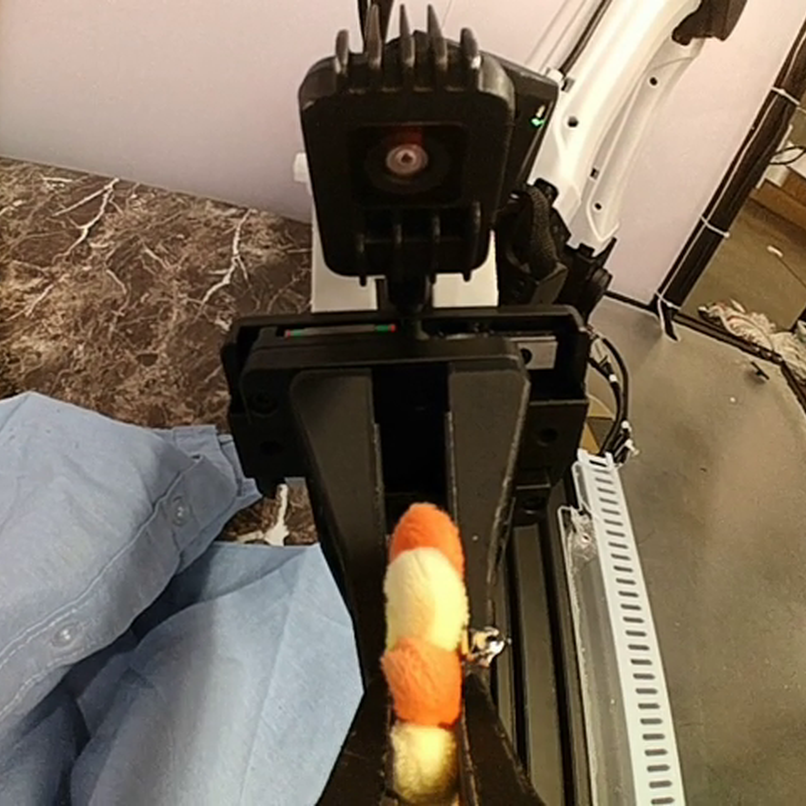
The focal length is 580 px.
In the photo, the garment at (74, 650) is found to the left of the gripper.
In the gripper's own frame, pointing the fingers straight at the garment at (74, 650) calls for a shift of 12.2 centimeters left and 6.8 centimeters down.
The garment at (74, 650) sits 17.5 centimeters from the camera.
